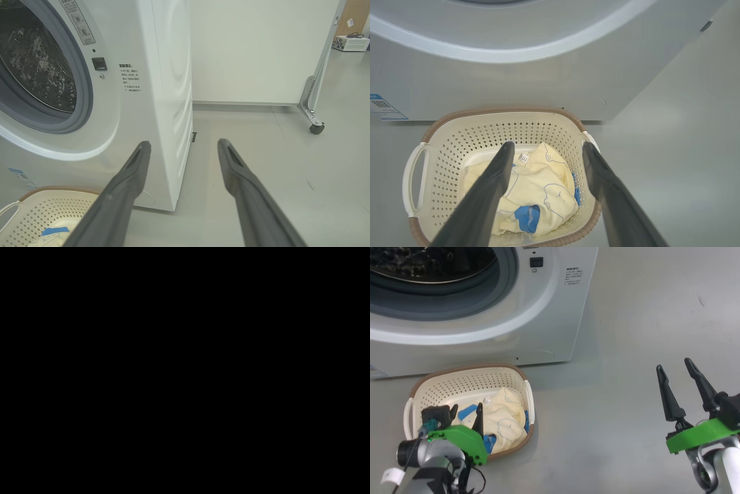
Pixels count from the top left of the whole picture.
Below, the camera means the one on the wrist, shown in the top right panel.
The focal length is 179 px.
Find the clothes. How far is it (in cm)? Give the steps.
Pixel: (541, 183)
Endpoints: (529, 233), (556, 152)
Apparent size = √((556 - 529)² + (233 - 152)²) = 85 px
Actual size ≈ 16.0 cm
Depth = focal length · actual size / apparent size = 179 · 16.0 / 85 = 33.7 cm
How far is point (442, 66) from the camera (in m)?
0.266
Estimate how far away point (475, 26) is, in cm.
23.4
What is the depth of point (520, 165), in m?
0.347
